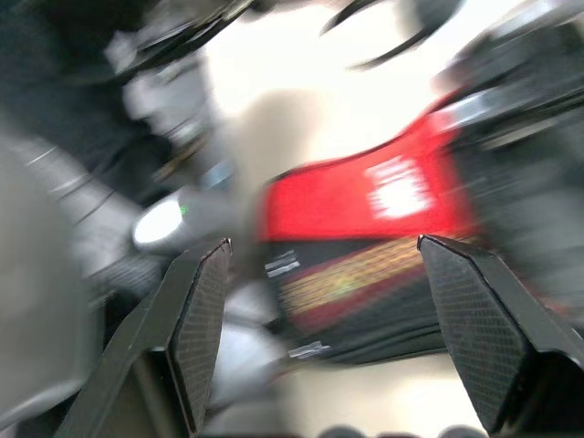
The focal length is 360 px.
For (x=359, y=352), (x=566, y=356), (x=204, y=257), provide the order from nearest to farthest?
(x=566, y=356) → (x=204, y=257) → (x=359, y=352)

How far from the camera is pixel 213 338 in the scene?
8.2 centimetres

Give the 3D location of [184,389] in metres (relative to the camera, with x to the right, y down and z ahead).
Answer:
(-0.018, 0.030, 0.064)

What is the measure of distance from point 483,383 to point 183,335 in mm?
60

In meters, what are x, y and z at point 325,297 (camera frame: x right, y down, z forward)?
(0.022, 0.045, 0.211)

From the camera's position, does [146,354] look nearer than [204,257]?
Yes

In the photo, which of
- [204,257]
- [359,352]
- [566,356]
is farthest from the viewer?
[359,352]

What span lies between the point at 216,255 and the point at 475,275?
0.187 feet

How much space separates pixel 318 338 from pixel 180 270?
0.482ft

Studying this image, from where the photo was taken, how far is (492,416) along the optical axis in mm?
69

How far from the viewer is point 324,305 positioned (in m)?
0.210

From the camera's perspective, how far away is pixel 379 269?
203 millimetres

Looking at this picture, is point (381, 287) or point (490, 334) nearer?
point (490, 334)

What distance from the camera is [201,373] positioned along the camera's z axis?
0.072 meters

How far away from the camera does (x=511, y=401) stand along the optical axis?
64mm

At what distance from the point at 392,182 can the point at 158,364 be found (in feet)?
0.600

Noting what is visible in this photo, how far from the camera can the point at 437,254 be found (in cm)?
9.3

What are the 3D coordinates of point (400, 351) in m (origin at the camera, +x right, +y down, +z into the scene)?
(0.058, 0.068, 0.187)

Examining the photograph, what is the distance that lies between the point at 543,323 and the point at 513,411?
0.017 metres

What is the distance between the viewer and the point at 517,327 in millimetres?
62

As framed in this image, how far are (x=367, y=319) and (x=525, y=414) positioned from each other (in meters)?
0.135

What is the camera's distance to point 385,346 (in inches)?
7.48

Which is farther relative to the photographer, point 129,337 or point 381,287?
point 381,287
